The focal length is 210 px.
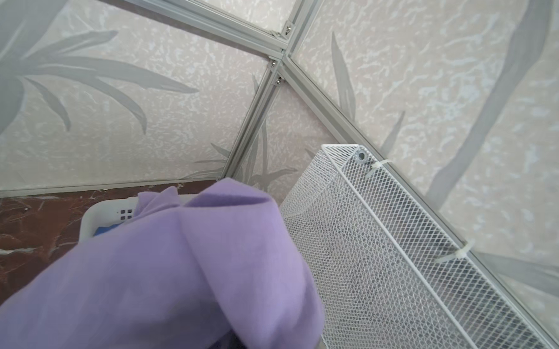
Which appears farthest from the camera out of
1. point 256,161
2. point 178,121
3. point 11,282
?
point 256,161

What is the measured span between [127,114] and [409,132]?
19.44 inches

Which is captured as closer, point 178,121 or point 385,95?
point 385,95

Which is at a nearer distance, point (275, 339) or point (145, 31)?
point (275, 339)

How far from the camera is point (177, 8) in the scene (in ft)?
1.052

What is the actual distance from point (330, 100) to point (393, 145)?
0.426 ft

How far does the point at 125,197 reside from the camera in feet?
1.538

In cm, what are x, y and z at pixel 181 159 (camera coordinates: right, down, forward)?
(-26.3, -3.6, 55.6)

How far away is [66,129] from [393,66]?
1.841ft

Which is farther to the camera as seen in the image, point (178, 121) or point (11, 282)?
point (178, 121)

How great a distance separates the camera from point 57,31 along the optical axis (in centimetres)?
28.0

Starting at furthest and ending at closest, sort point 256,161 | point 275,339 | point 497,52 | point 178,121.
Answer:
1. point 256,161
2. point 178,121
3. point 497,52
4. point 275,339

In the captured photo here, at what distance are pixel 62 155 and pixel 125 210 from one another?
18.3cm

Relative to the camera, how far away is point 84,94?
1.133 feet

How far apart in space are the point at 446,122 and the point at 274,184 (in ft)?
1.130

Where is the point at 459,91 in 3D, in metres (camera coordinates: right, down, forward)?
(0.215, -0.094, 0.280)

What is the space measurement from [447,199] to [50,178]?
699 mm

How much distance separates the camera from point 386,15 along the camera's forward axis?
0.331 meters

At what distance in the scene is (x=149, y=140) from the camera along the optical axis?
47.0 centimetres

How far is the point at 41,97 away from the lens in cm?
31.8

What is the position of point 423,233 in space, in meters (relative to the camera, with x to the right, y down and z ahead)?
(0.183, 0.072, 0.288)

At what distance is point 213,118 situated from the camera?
0.515 m

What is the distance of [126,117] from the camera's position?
408 mm
